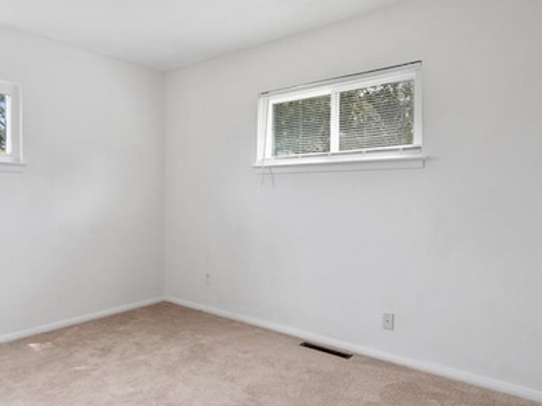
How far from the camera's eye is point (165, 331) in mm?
3522

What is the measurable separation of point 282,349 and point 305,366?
321 mm

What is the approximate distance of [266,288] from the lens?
12.3 ft

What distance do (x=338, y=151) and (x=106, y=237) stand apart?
89.2 inches

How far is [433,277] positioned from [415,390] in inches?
28.0

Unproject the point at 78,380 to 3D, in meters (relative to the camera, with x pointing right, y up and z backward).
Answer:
(-1.20, -1.10, -2.55)

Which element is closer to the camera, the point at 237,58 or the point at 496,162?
the point at 496,162

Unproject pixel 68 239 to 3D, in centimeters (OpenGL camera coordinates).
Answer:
(-179, -32, -359)

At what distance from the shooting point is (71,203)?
3608mm

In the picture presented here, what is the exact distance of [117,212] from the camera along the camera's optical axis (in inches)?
158

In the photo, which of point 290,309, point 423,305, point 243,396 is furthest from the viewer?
point 290,309

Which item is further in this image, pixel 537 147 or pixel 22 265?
pixel 22 265

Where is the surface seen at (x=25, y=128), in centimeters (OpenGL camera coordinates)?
(-200, 61, -327)

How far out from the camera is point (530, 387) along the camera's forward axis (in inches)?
104

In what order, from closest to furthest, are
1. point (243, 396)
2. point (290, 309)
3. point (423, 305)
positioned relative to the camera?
point (243, 396)
point (423, 305)
point (290, 309)

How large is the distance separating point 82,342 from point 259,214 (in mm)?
1781

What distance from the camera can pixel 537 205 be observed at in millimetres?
2620

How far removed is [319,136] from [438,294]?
1.44 metres

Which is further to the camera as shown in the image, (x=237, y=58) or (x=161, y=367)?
(x=237, y=58)

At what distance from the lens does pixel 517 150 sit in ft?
8.77

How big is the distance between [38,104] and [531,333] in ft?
12.5

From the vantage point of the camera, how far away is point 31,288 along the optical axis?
3306 millimetres

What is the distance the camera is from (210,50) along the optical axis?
152 inches
